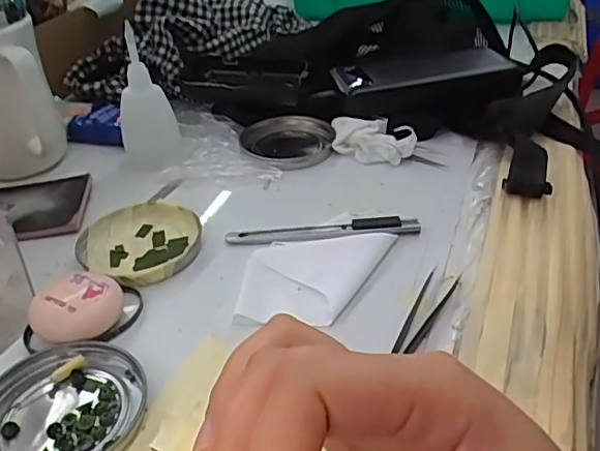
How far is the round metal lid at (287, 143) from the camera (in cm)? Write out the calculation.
Edge pixels: (239, 139), (334, 139)
Physical span: about 7.9 cm
Span in pixels = 334 - 239 = 95 px
Focal length: about 600 px
Distance = focal length * physical span / span in pixels = 600 * 7.9 / 95 = 49.9 cm
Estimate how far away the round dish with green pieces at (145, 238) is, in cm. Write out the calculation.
Edge pixels: (77, 259), (201, 224)
Physical span: about 8.5 cm
Span in pixels = sqrt((201 - 77)^2 + (259 - 224)^2) = 129 px
Distance = focal length * physical span / span in pixels = 600 * 8.5 / 129 = 39.5 cm
